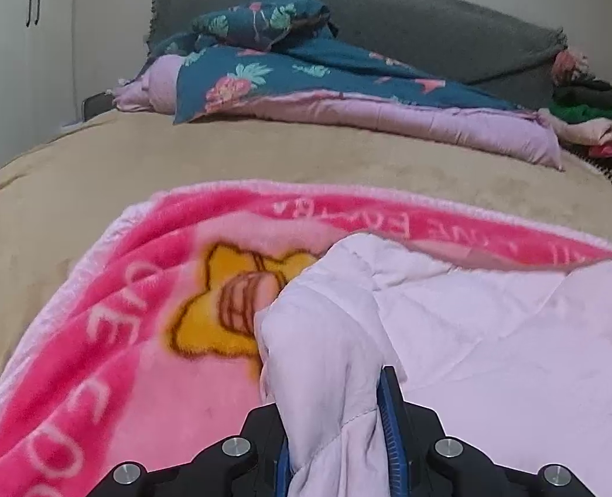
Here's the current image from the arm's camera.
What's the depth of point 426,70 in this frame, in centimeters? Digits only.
151.9
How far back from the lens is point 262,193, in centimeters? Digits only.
48.4
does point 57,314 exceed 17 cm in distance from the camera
yes
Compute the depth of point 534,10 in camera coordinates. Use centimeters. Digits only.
137.3
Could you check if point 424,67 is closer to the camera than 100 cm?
no
